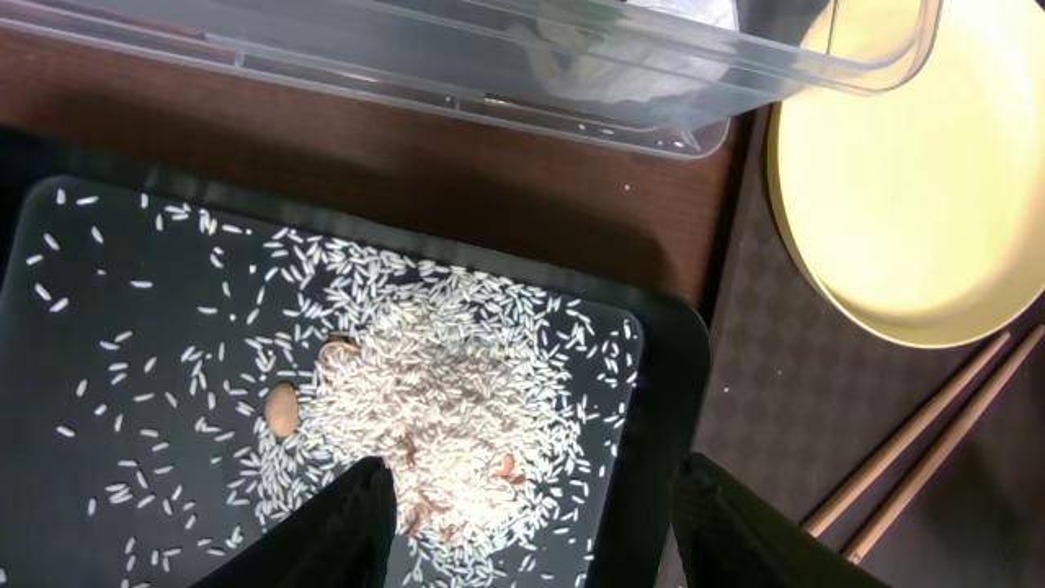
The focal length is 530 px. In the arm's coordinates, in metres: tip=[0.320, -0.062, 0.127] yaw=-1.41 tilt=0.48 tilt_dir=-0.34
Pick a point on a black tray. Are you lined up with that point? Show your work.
Black tray: at (35, 160)
Spot straight below the gripper: (448, 364)
Offset right in the picture ≈ -0.140 m
Offset up in the picture ≈ 0.074 m
Picture right, in the arm's axes = (cos(yaw), sin(yaw)) = (cos(-1.41), sin(-1.41)) = (0.160, -0.987)
Picture up, in the arm's axes = (-sin(yaw), cos(yaw)) = (0.987, 0.160)
Move = offset right × picture right + offset up × picture up = -0.140 × (0.160, -0.987) + 0.074 × (0.987, 0.160) = (0.051, 0.150) m
Goal = tip + move = (0.320, -0.062) + (0.051, 0.150) = (0.371, 0.088) m
Distance to move = √(0.051² + 0.150²) = 0.158 m
Lined up (within 0.02 m)? 0.158 ≥ 0.02, so no
